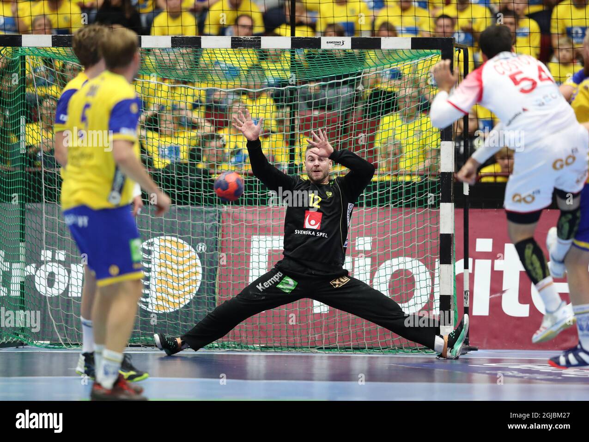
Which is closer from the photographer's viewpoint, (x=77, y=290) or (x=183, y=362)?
(x=183, y=362)

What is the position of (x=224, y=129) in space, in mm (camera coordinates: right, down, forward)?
(-930, -1222, 18390)

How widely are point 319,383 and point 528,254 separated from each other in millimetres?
1876

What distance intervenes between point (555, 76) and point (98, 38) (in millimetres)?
11084

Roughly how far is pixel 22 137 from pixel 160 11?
16.1ft

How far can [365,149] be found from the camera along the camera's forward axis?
1689 cm

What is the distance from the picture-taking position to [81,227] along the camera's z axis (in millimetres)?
8163

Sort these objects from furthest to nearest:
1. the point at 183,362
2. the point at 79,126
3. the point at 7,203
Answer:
the point at 7,203 → the point at 183,362 → the point at 79,126

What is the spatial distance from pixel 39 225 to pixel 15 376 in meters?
5.49

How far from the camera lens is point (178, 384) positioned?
9.93 m

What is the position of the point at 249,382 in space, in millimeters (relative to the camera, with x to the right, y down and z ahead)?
(-339, 1219, 10445)

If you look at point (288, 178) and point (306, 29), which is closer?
point (288, 178)

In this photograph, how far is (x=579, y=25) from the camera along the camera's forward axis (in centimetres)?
2000

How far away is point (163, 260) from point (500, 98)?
24.8 feet

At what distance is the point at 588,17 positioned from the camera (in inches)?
786

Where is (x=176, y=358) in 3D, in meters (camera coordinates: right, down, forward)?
(-1.15, 1.34, 13.45)

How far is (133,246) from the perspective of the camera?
26.8 feet

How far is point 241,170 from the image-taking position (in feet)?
58.0

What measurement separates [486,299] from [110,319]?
8750mm

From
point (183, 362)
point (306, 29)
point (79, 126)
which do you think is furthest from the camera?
point (306, 29)

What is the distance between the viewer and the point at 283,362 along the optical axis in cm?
1320

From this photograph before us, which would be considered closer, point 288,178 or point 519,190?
point 519,190

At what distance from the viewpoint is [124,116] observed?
791 centimetres
